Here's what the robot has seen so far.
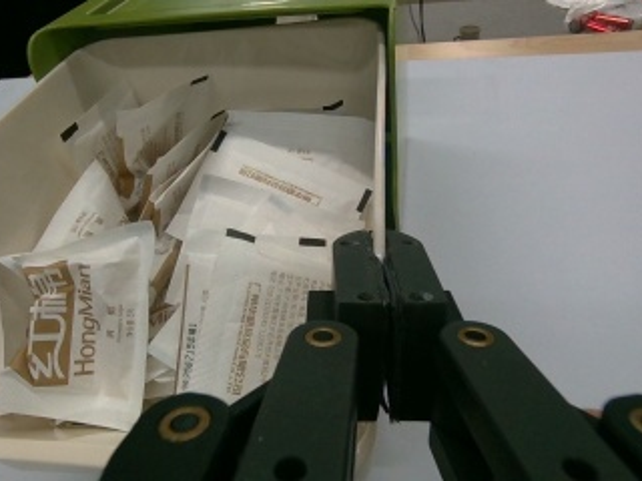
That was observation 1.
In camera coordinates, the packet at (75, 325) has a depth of 14.7cm.
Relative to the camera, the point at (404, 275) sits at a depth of 8.3cm.
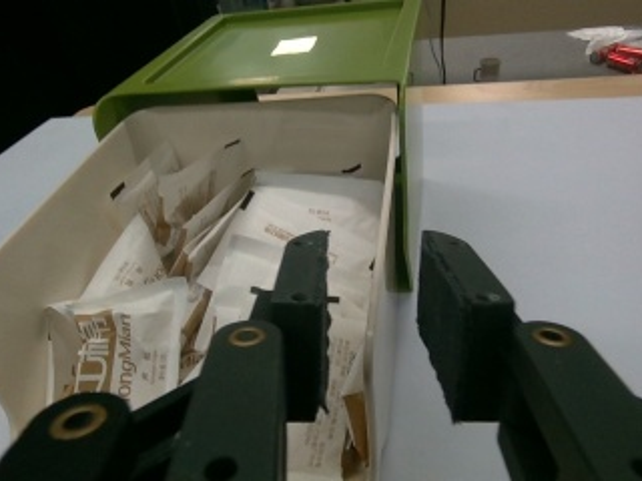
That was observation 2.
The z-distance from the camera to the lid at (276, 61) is 21.4cm.
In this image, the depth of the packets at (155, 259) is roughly 20.6cm.
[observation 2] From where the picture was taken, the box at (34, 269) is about 16.7cm away.
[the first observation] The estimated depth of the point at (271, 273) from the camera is 14.6cm.
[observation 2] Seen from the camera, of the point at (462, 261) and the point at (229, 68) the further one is the point at (229, 68).
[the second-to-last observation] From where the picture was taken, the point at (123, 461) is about 5.0cm away.
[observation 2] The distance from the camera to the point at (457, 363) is 7.6cm.
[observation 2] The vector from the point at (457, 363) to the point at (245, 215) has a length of 13.9cm.
